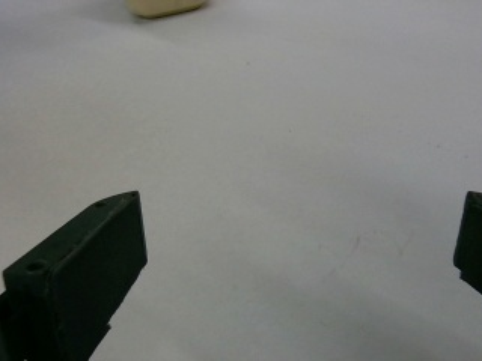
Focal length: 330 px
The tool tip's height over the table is 4 cm.
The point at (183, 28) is 0 cm above the table.
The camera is 13 cm above the table.
